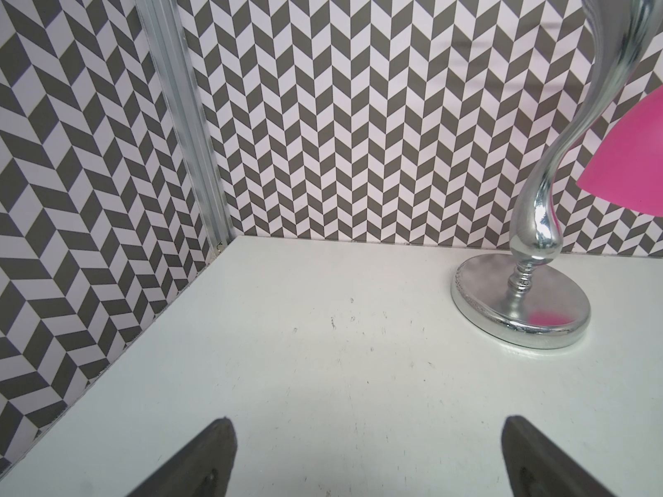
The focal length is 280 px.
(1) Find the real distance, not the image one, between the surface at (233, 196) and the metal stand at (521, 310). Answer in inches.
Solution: 18.1 in
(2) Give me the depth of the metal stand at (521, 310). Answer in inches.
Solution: 11.2 in
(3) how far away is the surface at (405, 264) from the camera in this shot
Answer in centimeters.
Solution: 41.4 cm
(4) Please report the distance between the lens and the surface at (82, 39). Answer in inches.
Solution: 12.3 in
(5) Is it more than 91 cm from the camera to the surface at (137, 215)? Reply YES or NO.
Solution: NO
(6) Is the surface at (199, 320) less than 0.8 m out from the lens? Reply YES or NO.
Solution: YES
